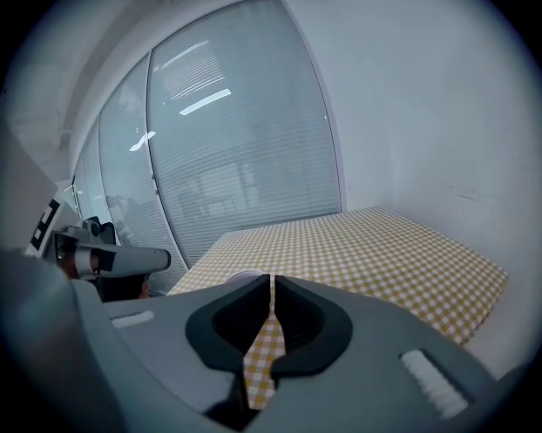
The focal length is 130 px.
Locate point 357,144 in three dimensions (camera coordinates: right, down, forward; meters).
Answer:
(0.389, -0.324, 0.478)

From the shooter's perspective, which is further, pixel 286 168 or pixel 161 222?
pixel 161 222

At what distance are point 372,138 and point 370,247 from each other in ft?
1.641

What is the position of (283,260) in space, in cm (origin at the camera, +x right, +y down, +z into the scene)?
(3.4, 11.8, 34.5)

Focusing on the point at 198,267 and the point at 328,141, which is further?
the point at 328,141

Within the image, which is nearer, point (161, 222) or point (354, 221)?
point (354, 221)

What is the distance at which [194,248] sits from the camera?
80.1 cm

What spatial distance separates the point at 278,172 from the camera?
1.932 feet

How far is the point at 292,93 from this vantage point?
462mm

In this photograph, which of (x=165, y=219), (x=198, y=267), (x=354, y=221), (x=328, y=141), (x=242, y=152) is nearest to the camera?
(x=198, y=267)

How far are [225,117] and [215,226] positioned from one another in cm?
58.5

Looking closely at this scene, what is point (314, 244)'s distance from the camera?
1.249 ft

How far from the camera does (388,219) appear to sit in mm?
392

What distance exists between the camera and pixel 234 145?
0.572 m

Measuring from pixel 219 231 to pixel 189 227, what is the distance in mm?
216

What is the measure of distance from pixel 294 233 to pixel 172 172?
2.521ft

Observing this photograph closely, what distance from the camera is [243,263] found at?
367mm

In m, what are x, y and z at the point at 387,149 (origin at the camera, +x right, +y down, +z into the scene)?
(0.541, -0.310, 0.446)

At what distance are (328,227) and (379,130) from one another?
517 mm

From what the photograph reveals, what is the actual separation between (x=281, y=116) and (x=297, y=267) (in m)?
0.612

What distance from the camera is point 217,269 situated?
1.178 ft

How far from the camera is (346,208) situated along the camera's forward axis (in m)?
0.583

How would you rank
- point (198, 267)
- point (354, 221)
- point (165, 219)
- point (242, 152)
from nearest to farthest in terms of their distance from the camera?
point (198, 267) → point (354, 221) → point (242, 152) → point (165, 219)
